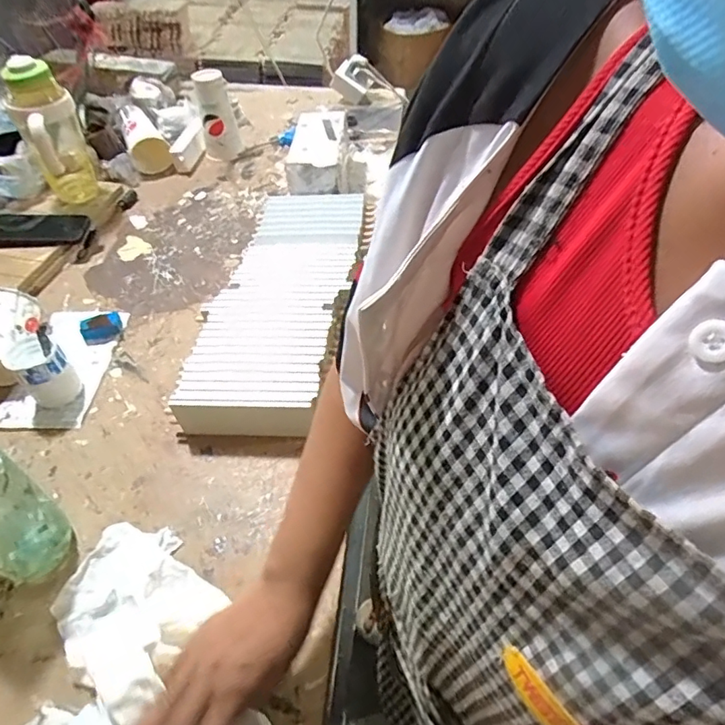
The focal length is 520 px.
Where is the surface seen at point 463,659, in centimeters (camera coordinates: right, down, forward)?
(5.6, 16.4, 28.5)

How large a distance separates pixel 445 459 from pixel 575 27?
191 mm

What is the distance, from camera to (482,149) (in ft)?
0.783

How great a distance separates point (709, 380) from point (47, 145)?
122.2cm

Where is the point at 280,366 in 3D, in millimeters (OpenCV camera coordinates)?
(-105, 6, 660)

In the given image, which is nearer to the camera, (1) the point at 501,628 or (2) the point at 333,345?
(1) the point at 501,628

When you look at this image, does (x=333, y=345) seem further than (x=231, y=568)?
Yes

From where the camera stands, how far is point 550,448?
0.661 ft

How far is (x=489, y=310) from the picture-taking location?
229 millimetres

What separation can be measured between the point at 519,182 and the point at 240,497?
508 millimetres

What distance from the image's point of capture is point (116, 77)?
1.538m

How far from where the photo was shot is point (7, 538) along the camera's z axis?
0.530 metres

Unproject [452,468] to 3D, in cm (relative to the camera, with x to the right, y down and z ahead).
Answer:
(4.3, 5.1, 24.7)

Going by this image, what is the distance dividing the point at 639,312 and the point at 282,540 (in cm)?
35.7

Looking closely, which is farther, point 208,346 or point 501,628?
point 208,346

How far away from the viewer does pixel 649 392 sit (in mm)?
168

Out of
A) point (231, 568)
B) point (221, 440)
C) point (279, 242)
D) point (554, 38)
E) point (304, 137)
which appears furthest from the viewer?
point (304, 137)

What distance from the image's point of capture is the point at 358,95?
4.483 feet

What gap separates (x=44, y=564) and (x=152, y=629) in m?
0.168

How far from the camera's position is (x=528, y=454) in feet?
0.690

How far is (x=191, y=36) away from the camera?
7.392 feet

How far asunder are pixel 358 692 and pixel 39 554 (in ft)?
2.874

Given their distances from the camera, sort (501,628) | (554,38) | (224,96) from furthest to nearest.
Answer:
(224,96), (501,628), (554,38)
